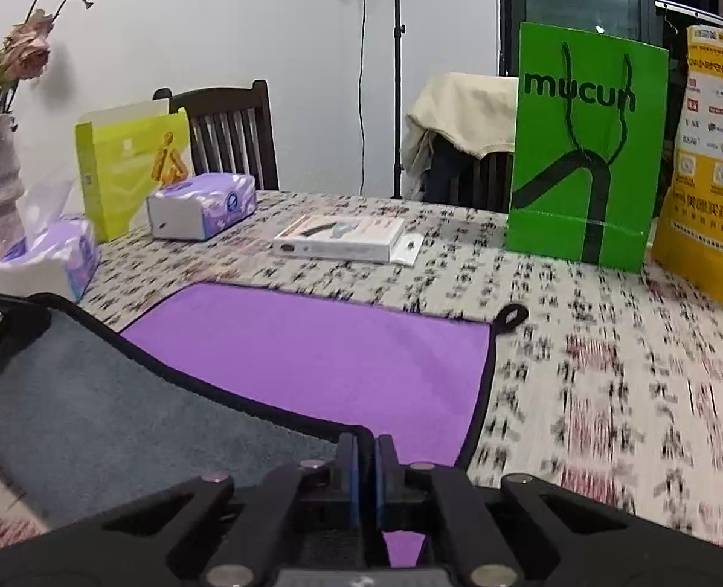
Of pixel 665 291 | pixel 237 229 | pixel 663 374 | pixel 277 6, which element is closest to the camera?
pixel 663 374

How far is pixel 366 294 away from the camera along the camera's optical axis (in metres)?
0.403

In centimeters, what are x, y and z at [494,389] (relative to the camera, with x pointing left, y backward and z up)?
(-8.6, -27.5, -6.0)

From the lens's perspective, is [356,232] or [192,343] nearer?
[192,343]

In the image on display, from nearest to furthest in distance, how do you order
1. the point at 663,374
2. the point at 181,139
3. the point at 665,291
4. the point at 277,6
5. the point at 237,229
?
the point at 663,374 → the point at 665,291 → the point at 237,229 → the point at 181,139 → the point at 277,6

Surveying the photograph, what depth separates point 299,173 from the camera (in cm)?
151.2

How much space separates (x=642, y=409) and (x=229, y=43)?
4.232 ft

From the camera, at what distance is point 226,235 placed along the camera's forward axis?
57.2cm

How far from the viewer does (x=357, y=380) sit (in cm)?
28.1

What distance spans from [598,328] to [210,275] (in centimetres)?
37.8

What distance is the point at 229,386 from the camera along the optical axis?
0.906ft

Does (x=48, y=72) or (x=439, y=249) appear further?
(x=48, y=72)

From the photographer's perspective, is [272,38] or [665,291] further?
[272,38]

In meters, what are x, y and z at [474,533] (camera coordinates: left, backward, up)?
(-0.018, -0.061, -0.037)

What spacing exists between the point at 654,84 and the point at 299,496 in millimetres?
510

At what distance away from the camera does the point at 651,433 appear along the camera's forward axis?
22.6 centimetres

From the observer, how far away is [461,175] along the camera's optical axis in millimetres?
1324

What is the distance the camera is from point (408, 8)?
153.9 centimetres

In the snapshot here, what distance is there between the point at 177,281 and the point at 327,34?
144.5 centimetres

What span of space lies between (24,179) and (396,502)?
919mm

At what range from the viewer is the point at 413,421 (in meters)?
0.245

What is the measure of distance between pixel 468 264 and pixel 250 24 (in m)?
1.139

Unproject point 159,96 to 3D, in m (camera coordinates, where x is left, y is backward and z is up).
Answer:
(0.474, -0.918, 0.476)
